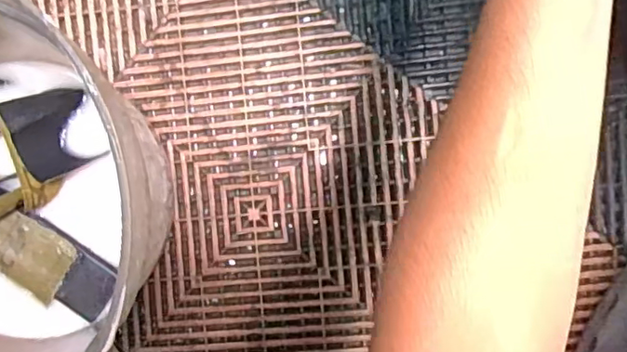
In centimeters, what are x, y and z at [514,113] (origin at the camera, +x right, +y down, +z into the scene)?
(8.3, -2.6, 26.6)

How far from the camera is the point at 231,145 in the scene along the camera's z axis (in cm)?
60.1

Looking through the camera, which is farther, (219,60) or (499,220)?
(219,60)

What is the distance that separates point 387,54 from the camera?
608 mm

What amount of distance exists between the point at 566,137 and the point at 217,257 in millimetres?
395

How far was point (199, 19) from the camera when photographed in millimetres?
599

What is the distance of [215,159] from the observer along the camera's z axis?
599 mm

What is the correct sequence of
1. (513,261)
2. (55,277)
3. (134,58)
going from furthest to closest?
(134,58) > (55,277) > (513,261)

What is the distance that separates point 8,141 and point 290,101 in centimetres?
27.5

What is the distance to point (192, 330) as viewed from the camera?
599mm

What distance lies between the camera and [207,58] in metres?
0.600

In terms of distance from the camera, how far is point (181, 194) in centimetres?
59.6

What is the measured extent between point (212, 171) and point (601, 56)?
1.279ft

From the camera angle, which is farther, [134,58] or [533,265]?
[134,58]

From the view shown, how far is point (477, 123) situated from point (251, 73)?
14.65 inches

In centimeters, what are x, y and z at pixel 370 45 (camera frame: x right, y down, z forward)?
(5.3, -13.0, 60.9)

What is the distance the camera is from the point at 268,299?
1.972 feet

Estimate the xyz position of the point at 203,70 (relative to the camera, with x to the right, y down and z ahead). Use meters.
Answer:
(-0.117, -0.109, 0.600)

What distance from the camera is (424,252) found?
260mm

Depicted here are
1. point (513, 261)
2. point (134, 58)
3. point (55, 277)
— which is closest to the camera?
point (513, 261)

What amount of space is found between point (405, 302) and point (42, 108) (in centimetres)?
39.0

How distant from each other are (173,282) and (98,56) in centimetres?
24.8

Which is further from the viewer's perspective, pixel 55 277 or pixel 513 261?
pixel 55 277
